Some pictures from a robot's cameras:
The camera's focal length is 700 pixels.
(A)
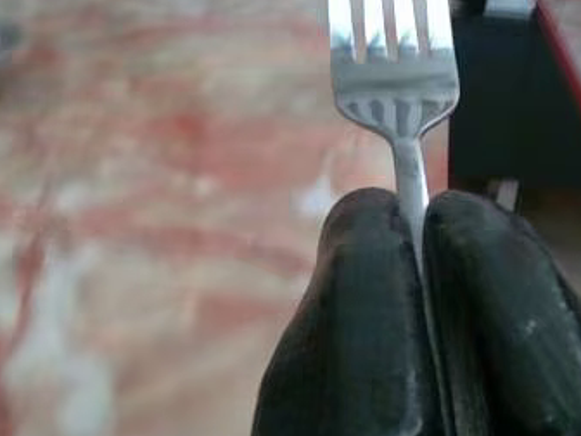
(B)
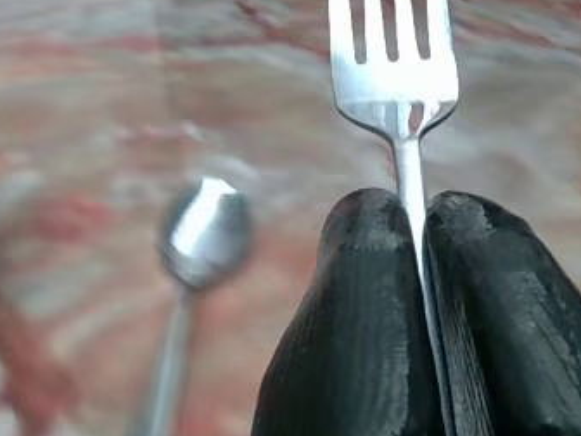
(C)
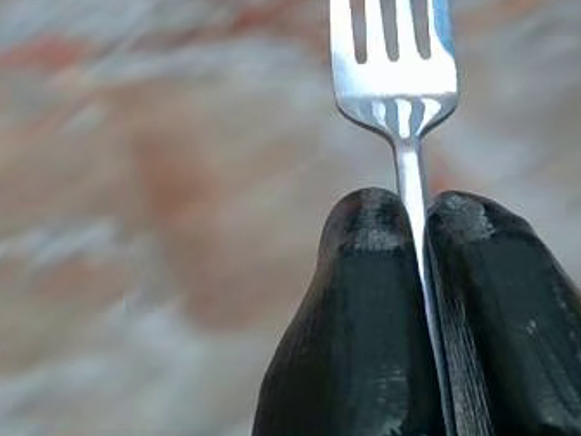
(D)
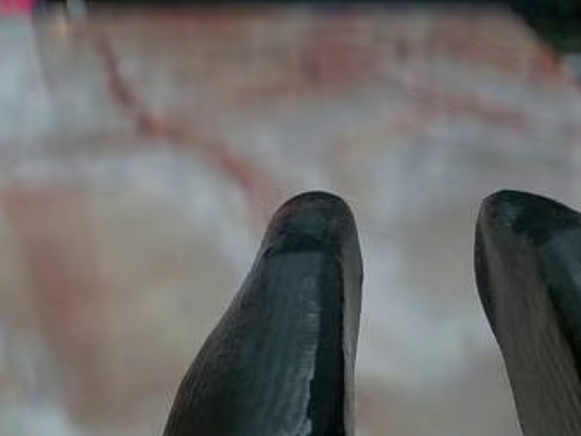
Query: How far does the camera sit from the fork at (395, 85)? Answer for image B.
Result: 12.6 centimetres.
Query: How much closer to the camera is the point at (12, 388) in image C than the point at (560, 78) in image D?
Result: 30.0 centimetres.
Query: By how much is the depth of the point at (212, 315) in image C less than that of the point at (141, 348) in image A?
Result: 5.5 centimetres.
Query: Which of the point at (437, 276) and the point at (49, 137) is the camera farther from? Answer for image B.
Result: The point at (49, 137).
